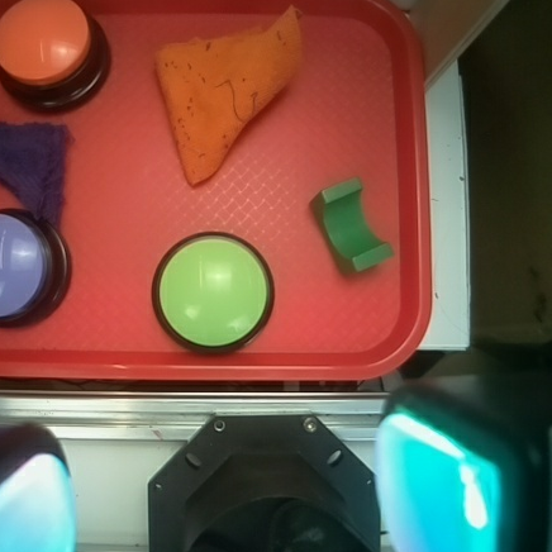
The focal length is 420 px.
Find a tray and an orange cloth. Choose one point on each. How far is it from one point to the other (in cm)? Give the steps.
Tray: at (374, 350), depth: about 30.0 cm
Orange cloth: at (219, 87), depth: about 28.3 cm
Offset in the image plane: about 21.3 cm
Depth offset = 30.0 - 28.3 = 1.7 cm
Distance = sqrt(offset in the image plane^2 + depth offset^2) = sqrt(21.3^2 + 1.7^2) = 21.4 cm
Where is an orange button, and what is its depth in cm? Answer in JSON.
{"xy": [47, 43], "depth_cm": 27.8}
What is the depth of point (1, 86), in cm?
30.7
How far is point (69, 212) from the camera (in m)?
0.30
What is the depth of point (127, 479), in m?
0.29
